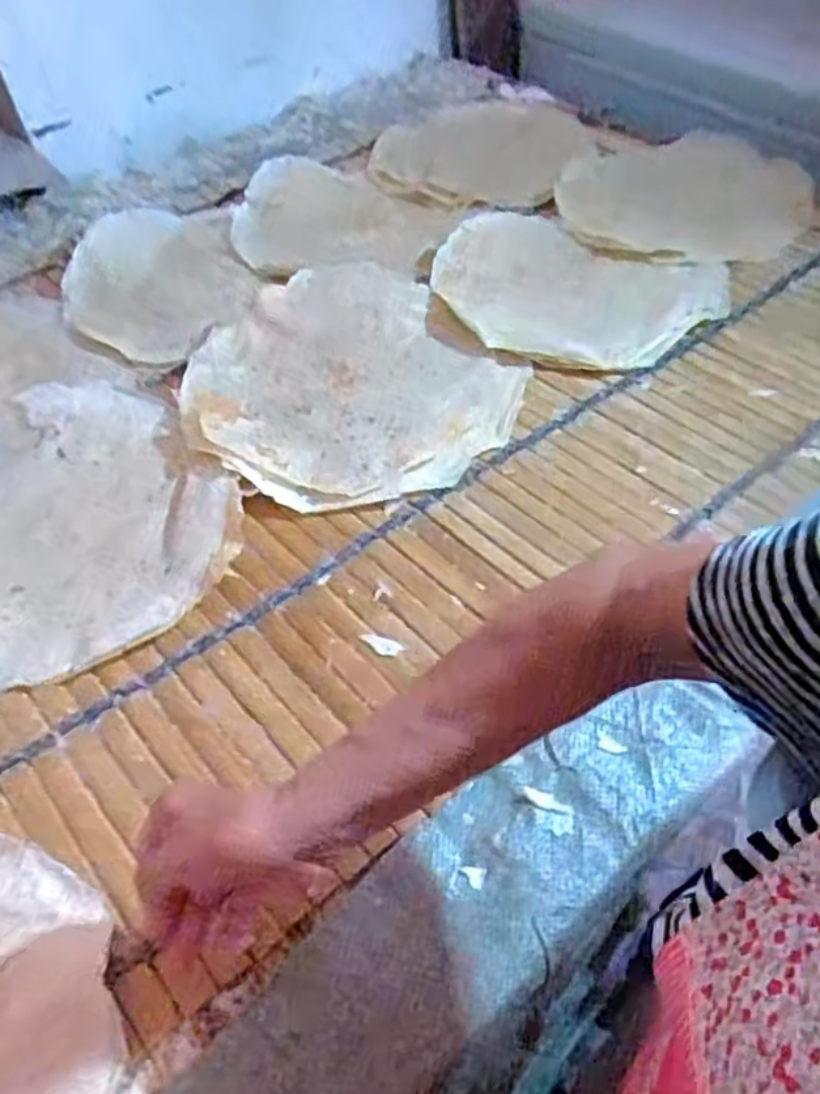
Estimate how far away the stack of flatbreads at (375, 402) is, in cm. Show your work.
Edge pixels: (180, 382), (528, 382)
True span ≈ 33.7 cm
Span in pixels = 528 - 180 = 348 px
Focal length ≈ 790 px
Distance from the camera = focal length × true span / span in pixels = 790 × 33.7 / 348 = 76.5 cm
